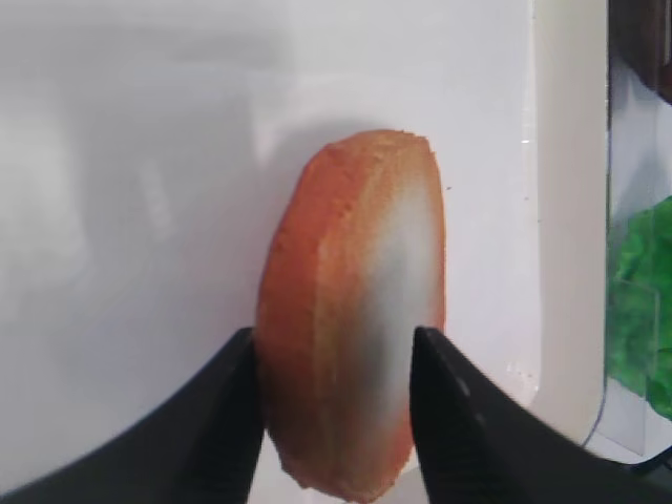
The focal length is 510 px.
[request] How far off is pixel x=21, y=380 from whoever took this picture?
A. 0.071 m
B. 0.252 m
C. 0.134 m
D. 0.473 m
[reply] C
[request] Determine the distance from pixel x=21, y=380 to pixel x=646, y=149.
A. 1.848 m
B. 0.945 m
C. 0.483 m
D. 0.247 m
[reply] D
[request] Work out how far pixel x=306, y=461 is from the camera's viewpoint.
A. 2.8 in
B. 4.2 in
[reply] B
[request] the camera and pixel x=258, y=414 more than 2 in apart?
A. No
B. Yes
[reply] B
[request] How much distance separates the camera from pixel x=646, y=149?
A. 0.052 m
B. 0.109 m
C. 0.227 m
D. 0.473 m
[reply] C
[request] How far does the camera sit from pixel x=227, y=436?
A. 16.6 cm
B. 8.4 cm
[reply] B
